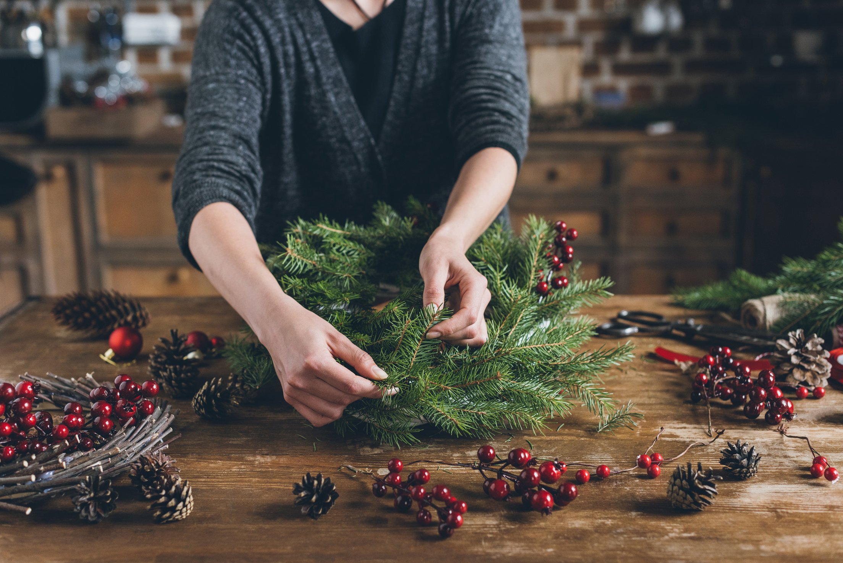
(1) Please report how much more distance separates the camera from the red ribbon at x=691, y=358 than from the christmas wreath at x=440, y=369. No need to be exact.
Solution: About 15 centimeters
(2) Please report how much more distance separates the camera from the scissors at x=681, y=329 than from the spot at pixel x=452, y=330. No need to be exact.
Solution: About 22 centimeters
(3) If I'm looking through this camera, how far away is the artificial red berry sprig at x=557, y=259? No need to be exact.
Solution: About 96 centimeters
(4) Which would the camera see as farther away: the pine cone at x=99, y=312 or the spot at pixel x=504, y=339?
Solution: The pine cone at x=99, y=312
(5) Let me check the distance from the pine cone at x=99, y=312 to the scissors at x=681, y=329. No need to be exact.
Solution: About 65 centimeters
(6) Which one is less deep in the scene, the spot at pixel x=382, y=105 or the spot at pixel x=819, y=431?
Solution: The spot at pixel x=819, y=431
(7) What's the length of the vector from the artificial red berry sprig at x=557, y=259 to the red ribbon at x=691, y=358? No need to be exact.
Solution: About 18 centimeters
